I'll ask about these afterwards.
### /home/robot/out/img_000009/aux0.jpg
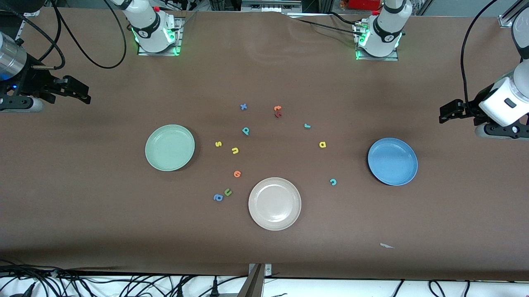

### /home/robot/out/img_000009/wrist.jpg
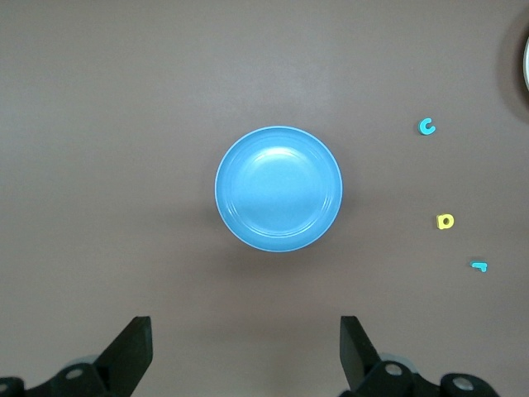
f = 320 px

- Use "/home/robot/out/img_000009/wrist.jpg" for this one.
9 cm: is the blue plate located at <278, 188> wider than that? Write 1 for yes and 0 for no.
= 1
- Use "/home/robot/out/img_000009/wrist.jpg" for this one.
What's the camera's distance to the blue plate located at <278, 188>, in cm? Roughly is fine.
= 52
